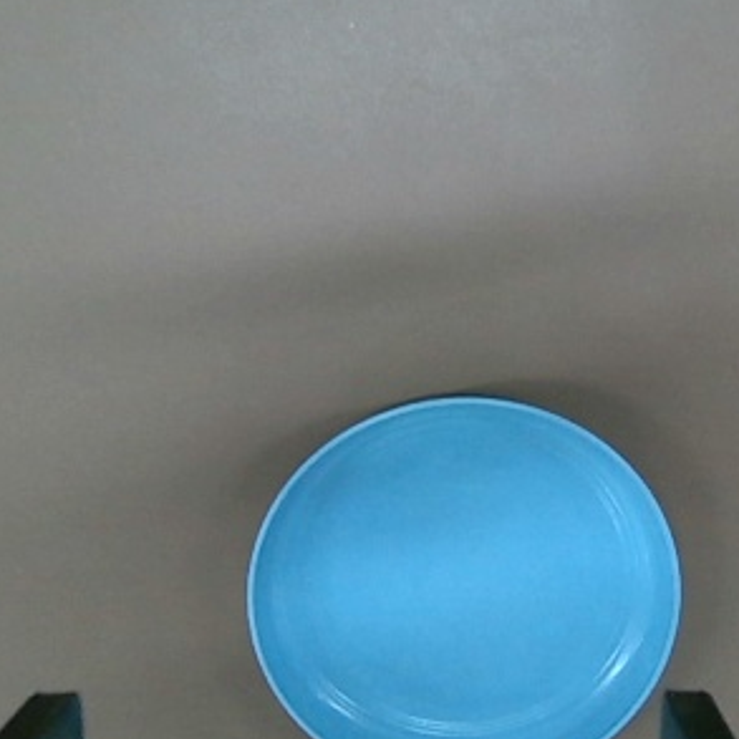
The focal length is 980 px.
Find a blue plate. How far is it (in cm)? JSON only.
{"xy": [465, 573], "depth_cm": 46.8}
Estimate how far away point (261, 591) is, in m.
0.46
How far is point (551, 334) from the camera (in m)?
0.45
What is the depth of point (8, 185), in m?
0.43
